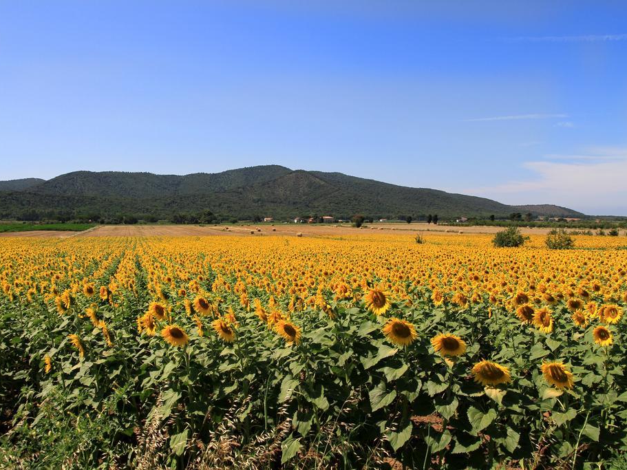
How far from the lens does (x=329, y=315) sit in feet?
14.4

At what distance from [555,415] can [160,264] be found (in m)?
13.4

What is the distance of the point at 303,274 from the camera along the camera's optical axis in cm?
923

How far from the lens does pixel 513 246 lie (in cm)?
3015

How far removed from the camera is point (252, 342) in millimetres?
4331

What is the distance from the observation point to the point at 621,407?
11.6 ft

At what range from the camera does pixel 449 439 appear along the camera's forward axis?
3.35 meters

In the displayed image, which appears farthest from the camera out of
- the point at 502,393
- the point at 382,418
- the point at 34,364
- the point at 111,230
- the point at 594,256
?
the point at 111,230

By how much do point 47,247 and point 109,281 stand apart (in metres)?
19.5

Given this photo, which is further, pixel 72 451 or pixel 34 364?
pixel 34 364

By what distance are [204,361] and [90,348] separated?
5.74 feet

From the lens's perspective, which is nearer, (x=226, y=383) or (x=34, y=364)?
(x=226, y=383)

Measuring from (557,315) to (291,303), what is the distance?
335 cm

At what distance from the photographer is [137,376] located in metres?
4.69

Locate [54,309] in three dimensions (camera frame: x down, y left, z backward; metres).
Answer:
(1.12, 3.89, -6.22)

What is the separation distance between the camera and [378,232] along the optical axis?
6502 cm

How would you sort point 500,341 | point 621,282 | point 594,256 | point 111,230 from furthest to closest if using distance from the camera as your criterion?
1. point 111,230
2. point 594,256
3. point 621,282
4. point 500,341

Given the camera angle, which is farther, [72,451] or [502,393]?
[72,451]

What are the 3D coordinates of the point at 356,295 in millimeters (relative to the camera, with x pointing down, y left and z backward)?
(795, -561, -5339)

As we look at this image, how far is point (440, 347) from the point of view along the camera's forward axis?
3301 millimetres

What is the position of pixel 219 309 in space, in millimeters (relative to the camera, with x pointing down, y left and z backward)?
(1087, 1373, -5984)

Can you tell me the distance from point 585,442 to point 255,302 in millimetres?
3570

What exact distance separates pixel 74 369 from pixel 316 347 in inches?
120
